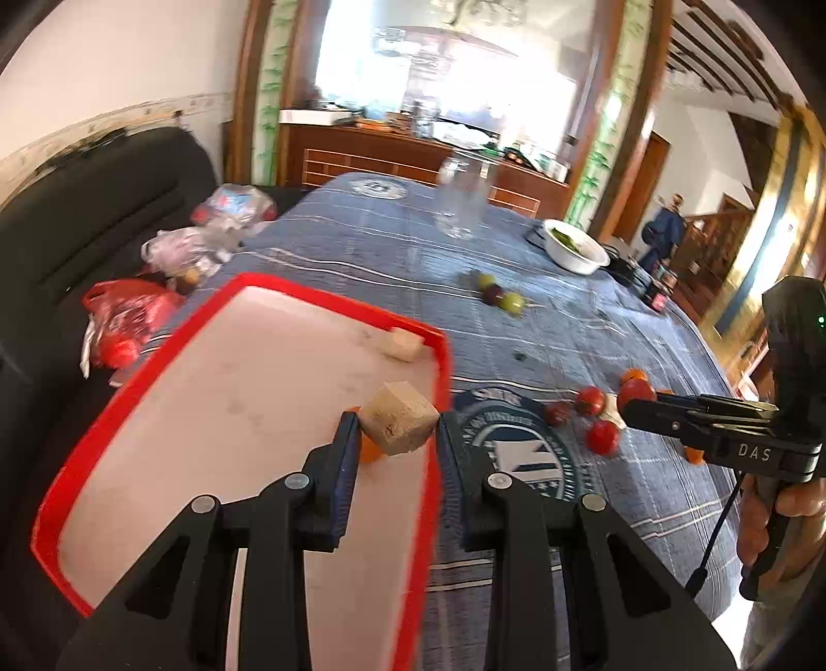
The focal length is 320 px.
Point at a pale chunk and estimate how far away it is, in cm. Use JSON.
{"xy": [400, 420], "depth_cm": 10.5}
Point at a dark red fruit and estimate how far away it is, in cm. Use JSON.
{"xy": [603, 434], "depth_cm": 22.3}
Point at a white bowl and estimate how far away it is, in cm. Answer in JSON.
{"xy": [592, 259], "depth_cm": 53.1}
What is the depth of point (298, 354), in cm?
24.7
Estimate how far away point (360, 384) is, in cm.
24.1
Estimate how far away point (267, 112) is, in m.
1.11
